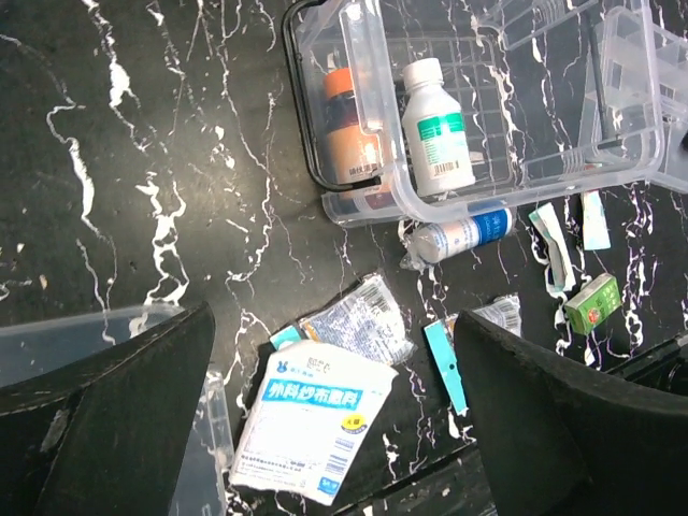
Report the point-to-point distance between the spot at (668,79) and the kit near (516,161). Roughly 0.220 meters
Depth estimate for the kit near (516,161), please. Roughly 0.393 meters
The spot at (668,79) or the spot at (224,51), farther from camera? The spot at (668,79)
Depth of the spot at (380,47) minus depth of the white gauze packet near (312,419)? Roughly -0.100 meters
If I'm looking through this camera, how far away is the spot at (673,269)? Roughly 0.485 meters
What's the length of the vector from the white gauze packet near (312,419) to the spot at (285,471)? Roughly 0.041 meters
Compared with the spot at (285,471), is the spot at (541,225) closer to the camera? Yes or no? No
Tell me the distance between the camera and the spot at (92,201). Roughly 0.265 meters
